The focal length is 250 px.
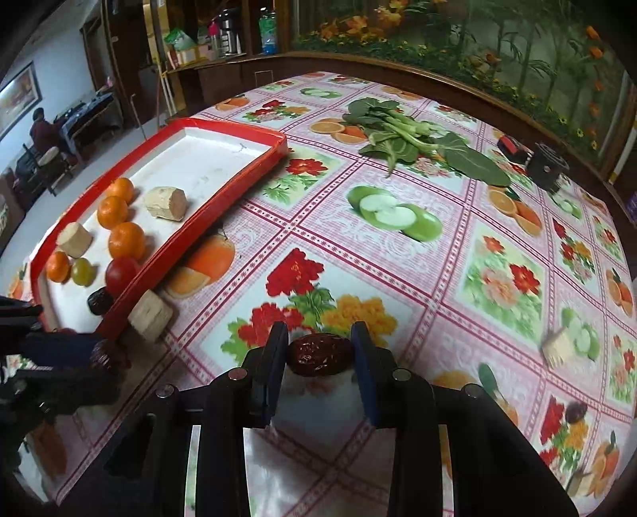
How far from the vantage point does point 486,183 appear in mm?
232

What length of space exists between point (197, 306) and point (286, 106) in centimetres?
35.3

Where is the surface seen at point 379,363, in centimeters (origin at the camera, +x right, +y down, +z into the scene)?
(2.4, 3.8, 8.6)

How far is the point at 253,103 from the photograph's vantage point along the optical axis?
353mm

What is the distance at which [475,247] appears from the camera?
17.8cm

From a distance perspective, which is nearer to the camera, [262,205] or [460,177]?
[262,205]

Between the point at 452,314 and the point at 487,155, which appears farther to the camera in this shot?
the point at 487,155

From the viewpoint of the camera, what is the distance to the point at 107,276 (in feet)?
0.437

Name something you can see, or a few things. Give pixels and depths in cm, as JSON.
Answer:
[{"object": "counter", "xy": [458, 255], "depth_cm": 17.4}]

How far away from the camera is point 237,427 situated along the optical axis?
56 mm

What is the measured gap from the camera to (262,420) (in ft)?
0.213

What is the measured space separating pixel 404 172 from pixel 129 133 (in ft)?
12.109

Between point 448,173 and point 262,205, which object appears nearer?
point 262,205

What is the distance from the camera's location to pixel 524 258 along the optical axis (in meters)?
0.174

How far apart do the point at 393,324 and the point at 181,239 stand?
155mm

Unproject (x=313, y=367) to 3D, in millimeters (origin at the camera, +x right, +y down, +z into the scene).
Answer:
(-1, 47, 107)

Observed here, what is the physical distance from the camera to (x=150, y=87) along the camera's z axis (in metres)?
2.307

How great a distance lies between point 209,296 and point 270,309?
0.147 feet
